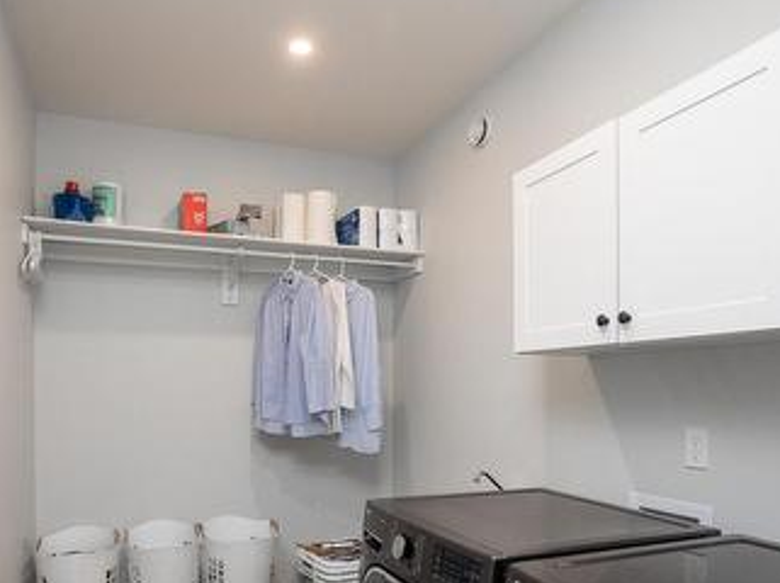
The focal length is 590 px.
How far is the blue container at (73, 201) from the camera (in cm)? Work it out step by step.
Opposite edges: (51, 205), (94, 205)
Real size ≈ 19.1 cm
Apparent size = 94 - 51 = 43 px
Depth = focal length * real size / apparent size = 590 * 19.1 / 43 = 262.1 cm
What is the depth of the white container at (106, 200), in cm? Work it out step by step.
Opposite edges: (107, 182), (107, 224)
Real size ≈ 19.2 cm
Apparent size = 224 - 182 = 42 px
Depth = focal length * real size / apparent size = 590 * 19.2 / 42 = 269.7 cm
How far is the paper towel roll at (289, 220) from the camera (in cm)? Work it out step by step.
Opposite edges: (292, 191), (290, 242)
Real size ≈ 24.9 cm
Apparent size = sqrt((292 - 290)^2 + (242 - 191)^2) = 51 px
Depth = focal length * real size / apparent size = 590 * 24.9 / 51 = 288.1 cm
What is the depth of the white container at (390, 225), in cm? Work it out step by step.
Opposite edges: (389, 208), (389, 248)
Real size ≈ 20.8 cm
Apparent size = 248 - 208 = 40 px
Depth = focal length * real size / apparent size = 590 * 20.8 / 40 = 306.8 cm
